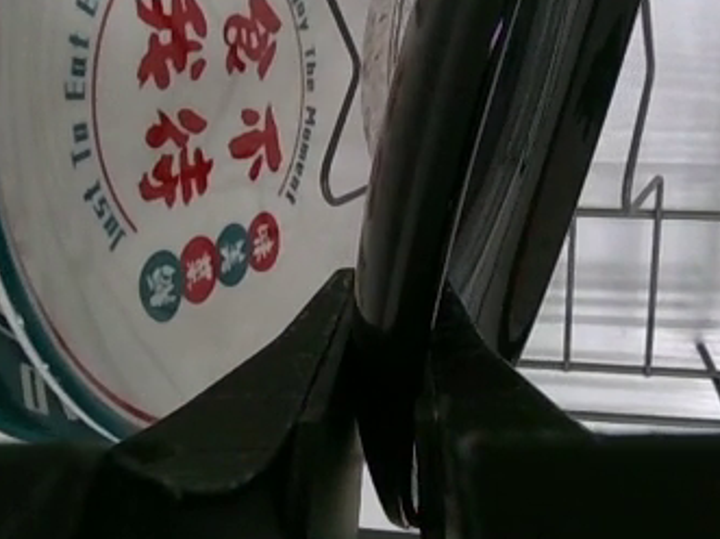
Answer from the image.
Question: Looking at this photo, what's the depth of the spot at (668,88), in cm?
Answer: Approximately 30.4 centimetres.

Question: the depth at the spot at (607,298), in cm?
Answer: About 33.2 centimetres from the camera.

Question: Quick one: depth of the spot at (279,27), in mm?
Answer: The camera is 258 millimetres from the spot at (279,27).

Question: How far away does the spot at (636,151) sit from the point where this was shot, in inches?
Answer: Approximately 12.3 inches.

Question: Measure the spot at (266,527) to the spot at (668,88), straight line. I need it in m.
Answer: 0.288 metres or so.

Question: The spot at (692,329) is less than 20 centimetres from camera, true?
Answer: no

